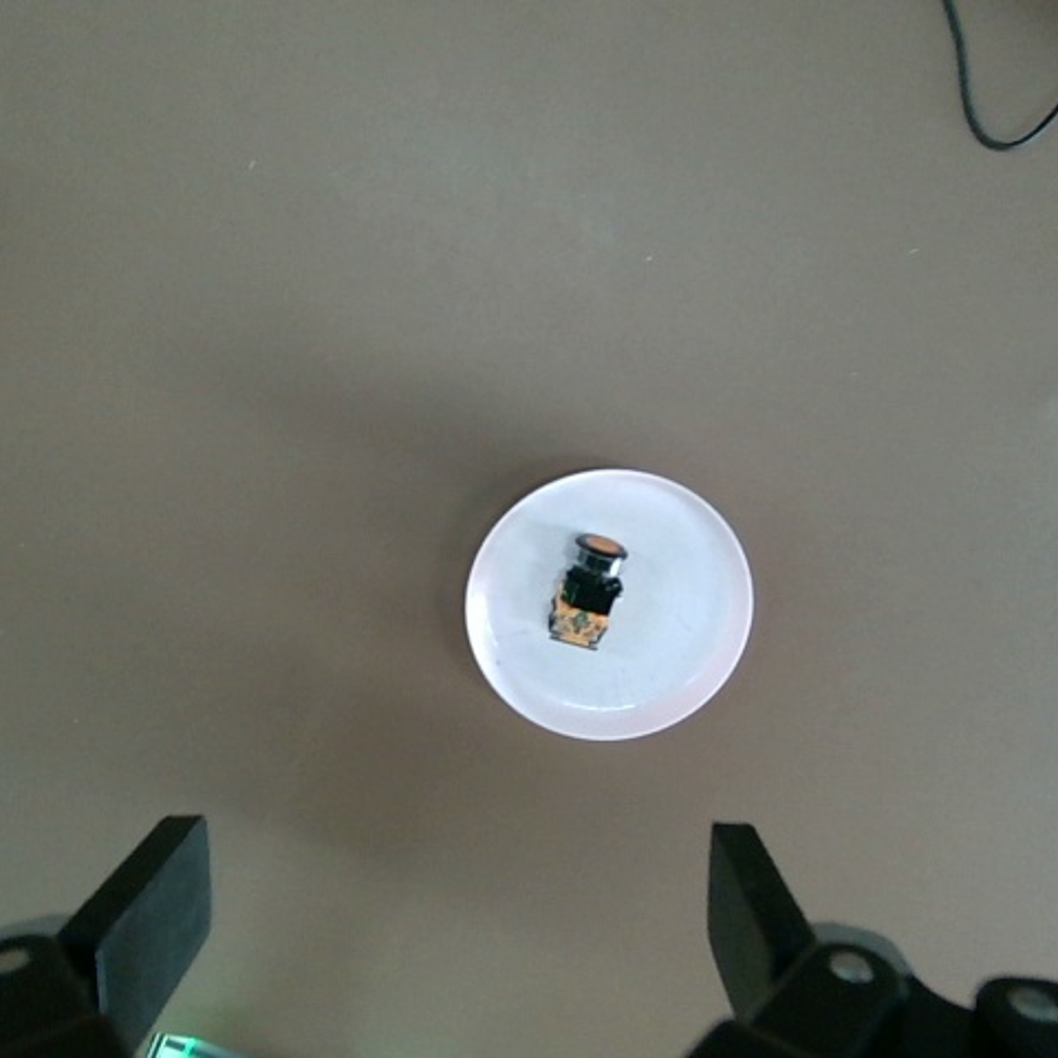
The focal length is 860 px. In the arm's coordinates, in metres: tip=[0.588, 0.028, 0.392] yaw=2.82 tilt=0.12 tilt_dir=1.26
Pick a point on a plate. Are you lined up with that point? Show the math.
Plate: pixel (673, 644)
Going straight down, the gripper lands at: (498, 480)
Offset right in the image ≈ 0.115 m
Offset up in the image ≈ -0.114 m
Image right, in the arm's axes = (cos(yaw), sin(yaw)) = (cos(2.82), sin(2.82)) = (-0.949, 0.316)
Image up, in the arm's axes = (-sin(yaw), cos(yaw)) = (-0.316, -0.949)
Move = offset right * image right + offset up * image up = 0.115 * (-0.949, 0.316) + (-0.114) * (-0.316, -0.949) = (-0.073, 0.145) m
Goal = tip + move = (0.588, 0.028) + (-0.073, 0.145) = (0.515, 0.173) m
Length of the move = sqrt((-0.073)^2 + 0.145^2) = 0.162 m
Lined up (within 0.02 m)? 0.162 >= 0.02, so no
